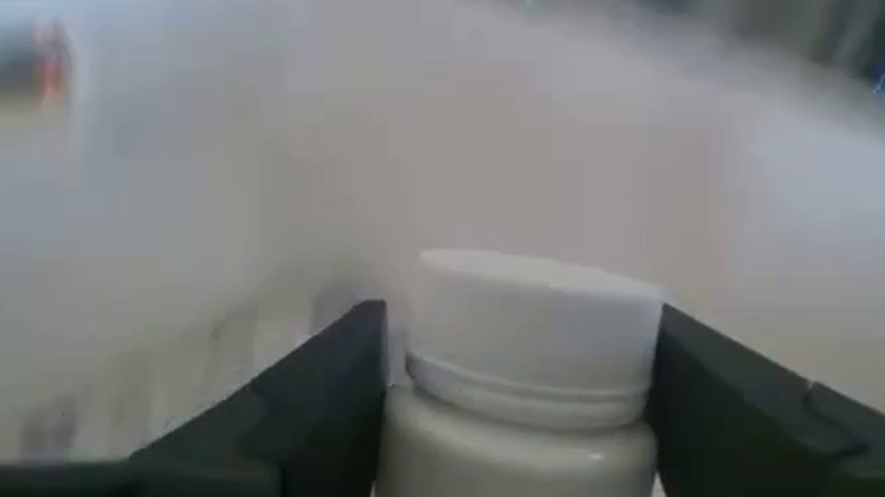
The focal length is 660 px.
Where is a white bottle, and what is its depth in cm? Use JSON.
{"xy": [518, 443], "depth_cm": 8.2}
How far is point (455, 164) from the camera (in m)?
0.288
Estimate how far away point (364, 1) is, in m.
0.284
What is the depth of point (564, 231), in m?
0.259
